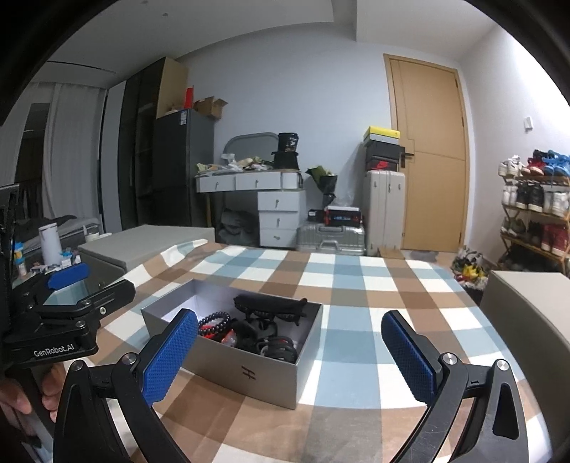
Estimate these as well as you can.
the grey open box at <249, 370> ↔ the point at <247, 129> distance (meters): 2.32
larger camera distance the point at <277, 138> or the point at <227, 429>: point at <277, 138>
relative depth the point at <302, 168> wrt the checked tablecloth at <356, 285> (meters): 1.63
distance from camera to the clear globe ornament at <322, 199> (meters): clear globe ornament not found
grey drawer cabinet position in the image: <142, 242>
